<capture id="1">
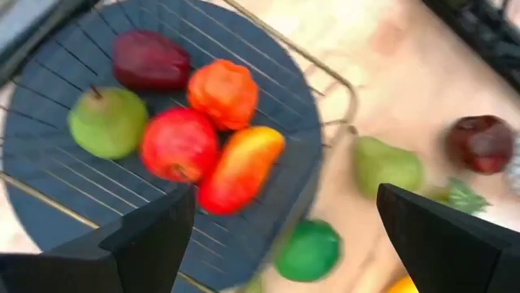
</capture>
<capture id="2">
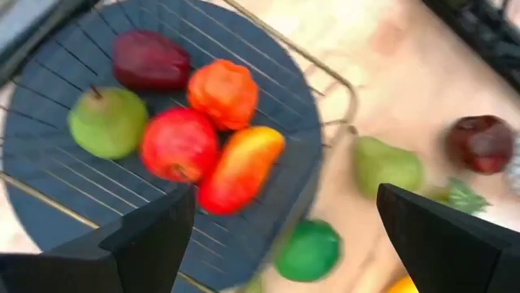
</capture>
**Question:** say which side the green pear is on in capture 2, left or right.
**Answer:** Left.

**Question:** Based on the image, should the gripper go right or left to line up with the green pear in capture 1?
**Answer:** Left.

